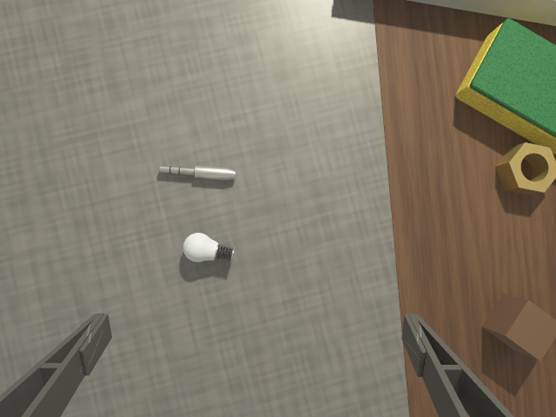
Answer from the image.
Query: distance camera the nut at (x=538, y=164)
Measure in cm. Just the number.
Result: 36.0
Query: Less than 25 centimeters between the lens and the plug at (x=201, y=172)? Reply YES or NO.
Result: NO
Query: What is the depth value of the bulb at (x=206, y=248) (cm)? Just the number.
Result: 32.8
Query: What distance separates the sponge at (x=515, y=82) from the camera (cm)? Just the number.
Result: 34.1
